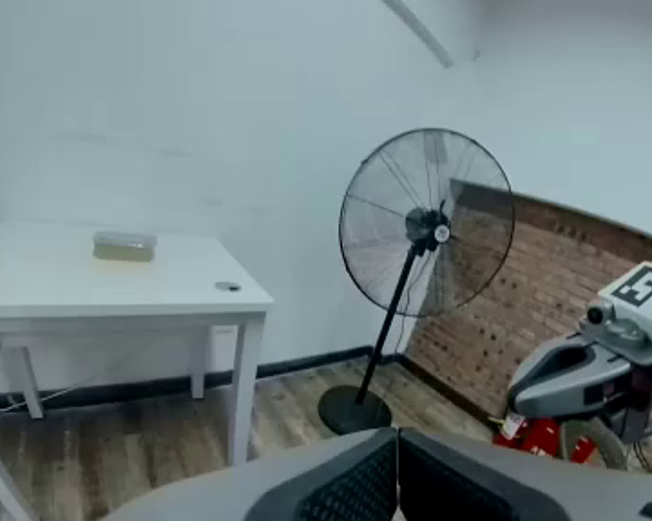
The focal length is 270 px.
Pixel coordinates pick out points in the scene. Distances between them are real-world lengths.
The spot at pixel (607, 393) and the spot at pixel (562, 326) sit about 133.9 centimeters from each other.
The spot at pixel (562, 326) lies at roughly 103.0 centimeters from the camera.
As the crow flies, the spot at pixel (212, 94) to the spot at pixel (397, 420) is 175.6 centimeters.
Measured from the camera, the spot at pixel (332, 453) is 7.8 centimeters away.
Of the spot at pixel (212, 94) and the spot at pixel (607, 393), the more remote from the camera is the spot at pixel (212, 94).
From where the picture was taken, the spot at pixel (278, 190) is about 121.1 centimeters away.
